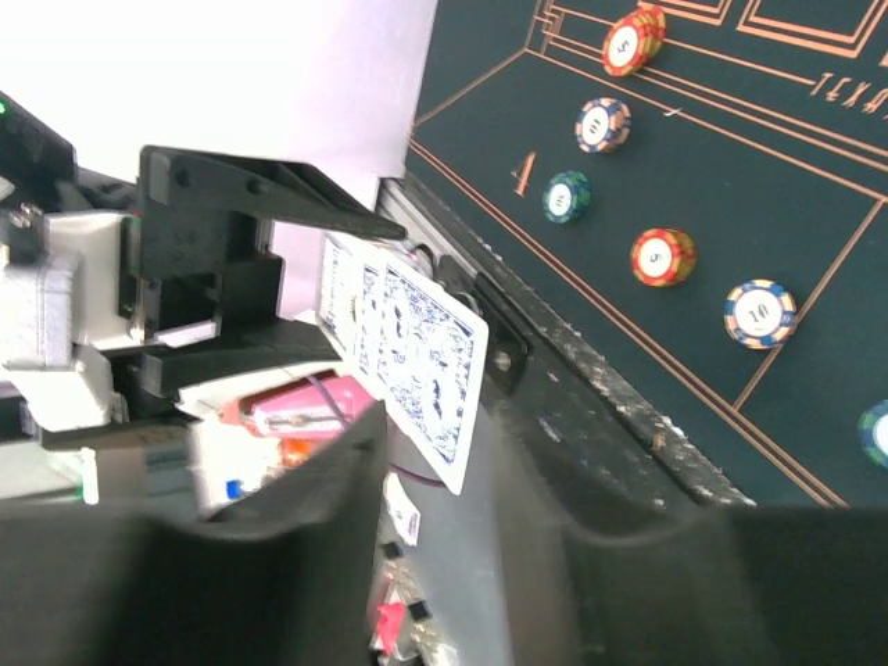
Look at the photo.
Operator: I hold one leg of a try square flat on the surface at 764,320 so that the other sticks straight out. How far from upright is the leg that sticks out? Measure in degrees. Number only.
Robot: 2
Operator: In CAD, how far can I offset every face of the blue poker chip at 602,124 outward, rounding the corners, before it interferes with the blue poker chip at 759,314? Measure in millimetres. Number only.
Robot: 152
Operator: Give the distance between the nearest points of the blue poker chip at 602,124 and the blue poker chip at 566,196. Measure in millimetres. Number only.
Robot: 27
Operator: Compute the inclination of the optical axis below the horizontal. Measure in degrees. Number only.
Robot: 29
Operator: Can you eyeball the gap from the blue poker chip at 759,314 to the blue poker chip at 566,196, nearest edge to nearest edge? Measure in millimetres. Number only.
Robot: 159
